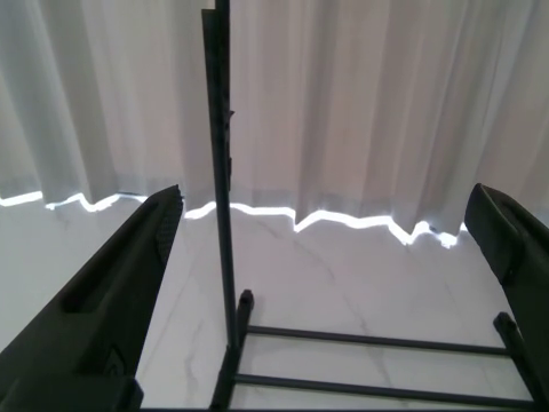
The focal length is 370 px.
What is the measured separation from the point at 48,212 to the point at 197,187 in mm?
553

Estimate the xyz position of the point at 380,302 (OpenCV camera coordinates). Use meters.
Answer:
(0.312, 0.284, 1.079)

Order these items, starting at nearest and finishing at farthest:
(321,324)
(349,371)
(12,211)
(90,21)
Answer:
(349,371) → (321,324) → (90,21) → (12,211)

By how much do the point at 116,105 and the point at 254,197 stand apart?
575 mm

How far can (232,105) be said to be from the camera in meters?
1.259

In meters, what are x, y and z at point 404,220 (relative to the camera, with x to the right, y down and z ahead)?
(0.483, 0.053, 1.363)

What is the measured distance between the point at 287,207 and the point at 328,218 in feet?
0.528

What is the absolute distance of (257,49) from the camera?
1.160m

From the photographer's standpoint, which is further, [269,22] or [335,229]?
[335,229]

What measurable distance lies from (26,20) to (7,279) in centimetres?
79.0

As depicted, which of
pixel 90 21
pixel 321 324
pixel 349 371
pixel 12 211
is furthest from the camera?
pixel 12 211

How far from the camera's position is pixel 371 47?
1.122m

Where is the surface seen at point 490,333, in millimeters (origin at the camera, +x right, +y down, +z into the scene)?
(589, 349, 981)

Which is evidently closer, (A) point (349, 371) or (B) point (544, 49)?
(A) point (349, 371)

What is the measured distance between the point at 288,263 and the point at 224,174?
691 millimetres

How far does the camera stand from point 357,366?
2.932 feet

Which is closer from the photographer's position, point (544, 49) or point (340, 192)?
point (544, 49)

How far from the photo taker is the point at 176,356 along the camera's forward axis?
3.010 ft

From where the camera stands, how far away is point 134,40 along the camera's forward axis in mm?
1187

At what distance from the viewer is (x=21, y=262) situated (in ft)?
3.942

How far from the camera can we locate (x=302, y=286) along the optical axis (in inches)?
44.55

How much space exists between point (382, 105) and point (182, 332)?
0.909m

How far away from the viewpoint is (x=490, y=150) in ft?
4.020
